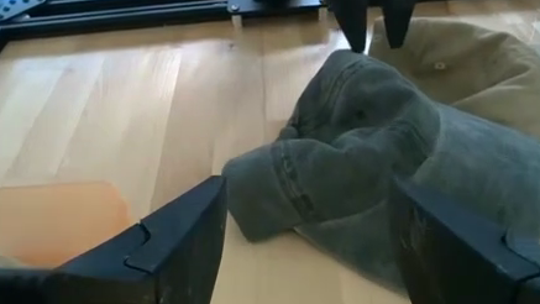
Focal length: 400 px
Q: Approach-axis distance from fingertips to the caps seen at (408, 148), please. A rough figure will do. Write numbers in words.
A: thirteen centimetres
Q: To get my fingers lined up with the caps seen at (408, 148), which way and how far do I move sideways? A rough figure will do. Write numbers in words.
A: eight centimetres to the right
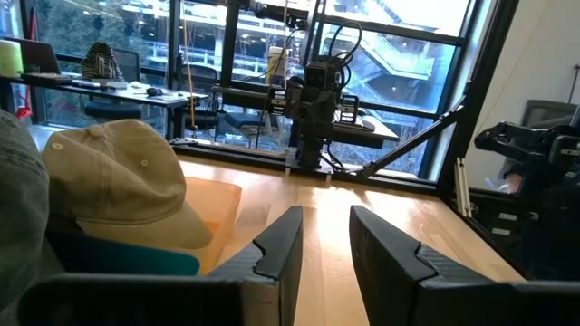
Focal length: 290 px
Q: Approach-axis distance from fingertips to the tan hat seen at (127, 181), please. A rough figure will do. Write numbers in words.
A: eighteen centimetres
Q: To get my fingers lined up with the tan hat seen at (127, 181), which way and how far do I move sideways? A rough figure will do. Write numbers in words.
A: eighteen centimetres to the left
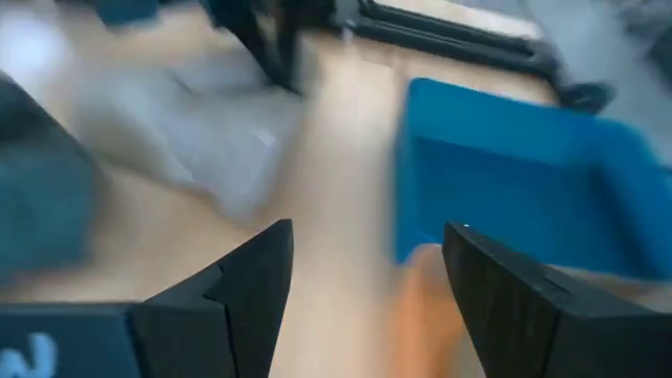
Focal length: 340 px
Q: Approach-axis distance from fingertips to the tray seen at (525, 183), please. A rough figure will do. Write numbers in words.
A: twenty-five centimetres
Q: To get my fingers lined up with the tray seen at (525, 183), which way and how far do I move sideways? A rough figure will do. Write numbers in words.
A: nineteen centimetres to the right
